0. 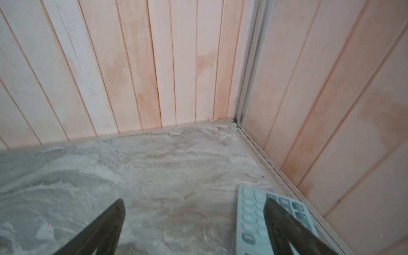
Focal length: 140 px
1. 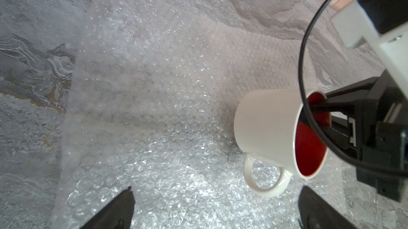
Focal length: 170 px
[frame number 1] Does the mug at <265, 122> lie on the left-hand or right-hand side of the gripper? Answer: right
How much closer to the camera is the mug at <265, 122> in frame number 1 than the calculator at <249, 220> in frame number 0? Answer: 5.9 centimetres
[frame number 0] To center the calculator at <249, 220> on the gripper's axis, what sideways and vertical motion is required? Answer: right by 8.3 centimetres and down by 13.8 centimetres
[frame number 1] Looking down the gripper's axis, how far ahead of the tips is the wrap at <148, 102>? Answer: 11.8 centimetres
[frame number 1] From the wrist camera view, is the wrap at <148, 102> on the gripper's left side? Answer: yes
